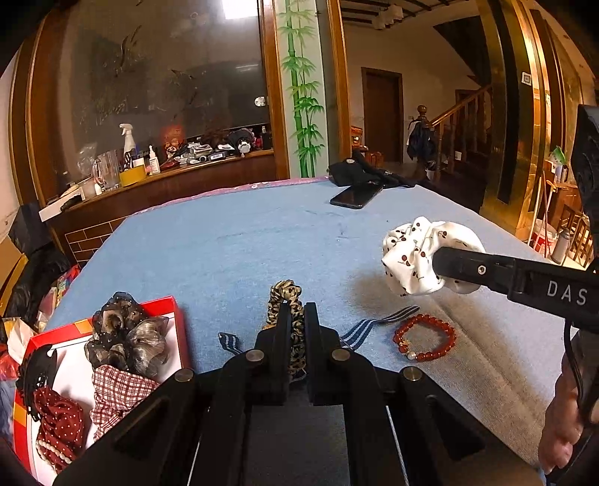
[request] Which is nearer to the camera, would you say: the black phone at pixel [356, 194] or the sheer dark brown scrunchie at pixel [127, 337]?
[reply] sheer dark brown scrunchie
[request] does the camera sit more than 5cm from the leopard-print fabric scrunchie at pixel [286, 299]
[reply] yes
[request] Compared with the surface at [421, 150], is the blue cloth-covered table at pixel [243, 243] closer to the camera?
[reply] yes
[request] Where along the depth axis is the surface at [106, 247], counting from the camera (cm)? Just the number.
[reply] 41.0
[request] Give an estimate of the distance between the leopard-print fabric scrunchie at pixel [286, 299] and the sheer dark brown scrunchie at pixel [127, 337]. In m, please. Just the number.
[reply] 0.157
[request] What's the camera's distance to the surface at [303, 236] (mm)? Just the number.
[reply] 379
